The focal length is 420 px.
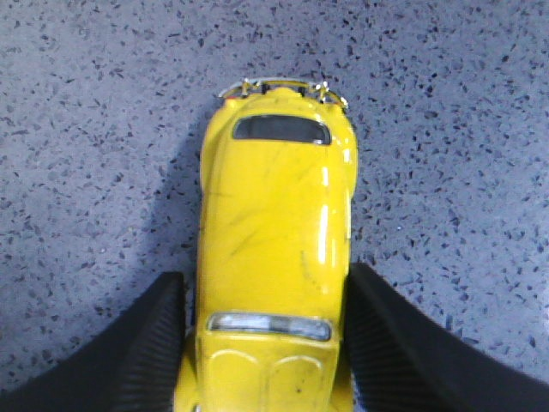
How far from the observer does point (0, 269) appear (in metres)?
0.148

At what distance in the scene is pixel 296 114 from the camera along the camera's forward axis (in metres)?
0.112

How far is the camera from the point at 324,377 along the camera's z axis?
99mm

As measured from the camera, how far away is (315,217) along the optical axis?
10.4cm

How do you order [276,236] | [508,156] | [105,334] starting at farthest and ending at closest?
1. [508,156]
2. [276,236]
3. [105,334]

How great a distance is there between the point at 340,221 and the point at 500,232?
0.065m

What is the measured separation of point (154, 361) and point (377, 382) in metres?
0.046

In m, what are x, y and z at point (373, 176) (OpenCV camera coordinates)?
(0.034, -0.004, 0.144)

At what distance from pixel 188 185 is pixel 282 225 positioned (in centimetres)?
5.6

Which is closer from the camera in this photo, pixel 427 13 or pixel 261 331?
pixel 261 331

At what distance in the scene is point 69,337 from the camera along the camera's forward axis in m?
0.142

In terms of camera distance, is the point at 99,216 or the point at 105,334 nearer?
the point at 105,334

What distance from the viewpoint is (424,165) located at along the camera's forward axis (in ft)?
0.472

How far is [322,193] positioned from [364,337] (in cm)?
3.5

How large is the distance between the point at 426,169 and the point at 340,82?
43 millimetres

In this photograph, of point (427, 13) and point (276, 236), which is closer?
point (276, 236)

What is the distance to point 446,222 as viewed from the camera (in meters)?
0.140

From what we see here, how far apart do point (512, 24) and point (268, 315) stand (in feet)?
0.441

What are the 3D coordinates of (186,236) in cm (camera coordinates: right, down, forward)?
(-3.0, 1.7, 14.5)

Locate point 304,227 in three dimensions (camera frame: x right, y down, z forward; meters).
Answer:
(0.007, 0.010, 0.103)

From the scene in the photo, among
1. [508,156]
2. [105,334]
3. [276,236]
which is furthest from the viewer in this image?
[508,156]

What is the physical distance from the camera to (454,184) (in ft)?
0.466

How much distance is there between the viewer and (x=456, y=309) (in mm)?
135
